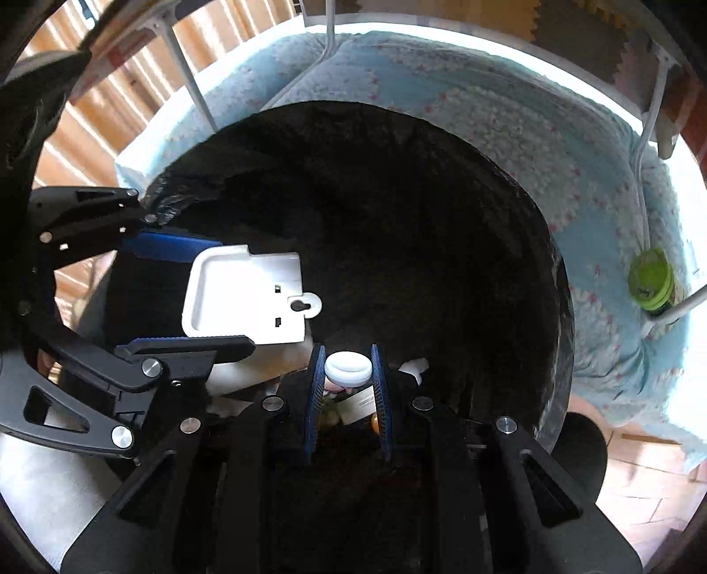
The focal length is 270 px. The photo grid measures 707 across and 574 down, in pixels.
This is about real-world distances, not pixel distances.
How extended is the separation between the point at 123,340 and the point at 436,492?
7.15 inches

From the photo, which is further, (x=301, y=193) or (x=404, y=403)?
(x=301, y=193)

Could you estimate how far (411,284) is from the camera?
20.1 cm

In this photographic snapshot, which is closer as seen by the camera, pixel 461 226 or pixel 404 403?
pixel 404 403

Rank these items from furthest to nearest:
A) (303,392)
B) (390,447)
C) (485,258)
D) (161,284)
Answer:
1. (161,284)
2. (485,258)
3. (303,392)
4. (390,447)

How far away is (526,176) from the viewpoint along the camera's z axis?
243 mm

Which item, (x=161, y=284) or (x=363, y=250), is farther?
(x=363, y=250)

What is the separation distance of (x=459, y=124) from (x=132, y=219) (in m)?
0.343

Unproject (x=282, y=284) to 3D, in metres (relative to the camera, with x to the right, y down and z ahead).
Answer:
(-0.039, -0.002, 0.145)

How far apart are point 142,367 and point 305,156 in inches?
5.02

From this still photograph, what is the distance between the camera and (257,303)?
0.135 metres

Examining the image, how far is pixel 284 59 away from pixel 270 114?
518 mm

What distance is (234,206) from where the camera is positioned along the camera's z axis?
5.72 inches

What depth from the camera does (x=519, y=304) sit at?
3.74 inches

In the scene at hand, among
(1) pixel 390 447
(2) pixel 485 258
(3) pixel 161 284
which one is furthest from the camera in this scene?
(3) pixel 161 284

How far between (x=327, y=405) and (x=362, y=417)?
0.034 metres

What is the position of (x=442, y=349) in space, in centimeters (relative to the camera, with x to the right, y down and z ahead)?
(6.7, 4.6, 19.3)

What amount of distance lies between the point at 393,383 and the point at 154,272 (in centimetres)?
15.3

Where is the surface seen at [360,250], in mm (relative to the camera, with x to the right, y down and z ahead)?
(6, -30, 215)

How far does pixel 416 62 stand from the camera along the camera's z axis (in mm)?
322

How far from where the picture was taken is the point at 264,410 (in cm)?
7.3

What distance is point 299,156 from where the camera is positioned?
13.5 cm

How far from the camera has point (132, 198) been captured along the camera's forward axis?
4.25 inches
